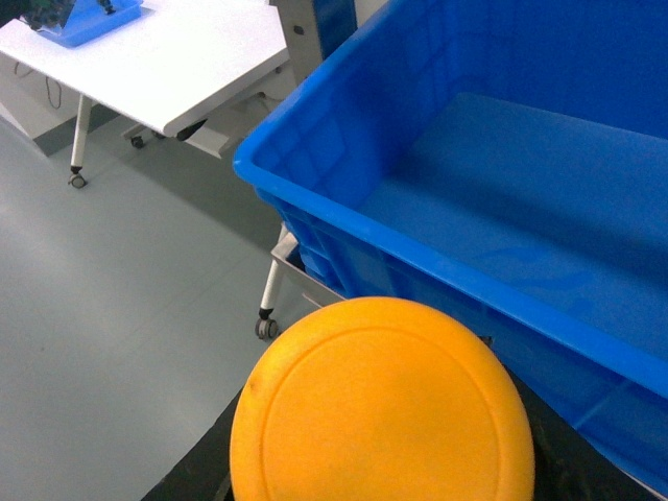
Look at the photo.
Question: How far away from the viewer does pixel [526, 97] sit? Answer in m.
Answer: 0.466 m

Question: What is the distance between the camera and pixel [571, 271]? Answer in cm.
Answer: 38.4 cm

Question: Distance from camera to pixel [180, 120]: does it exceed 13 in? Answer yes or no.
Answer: yes

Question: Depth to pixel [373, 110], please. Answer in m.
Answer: 0.409 m

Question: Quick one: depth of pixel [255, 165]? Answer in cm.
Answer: 31.4 cm

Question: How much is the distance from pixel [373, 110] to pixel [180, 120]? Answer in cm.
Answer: 46.0 cm

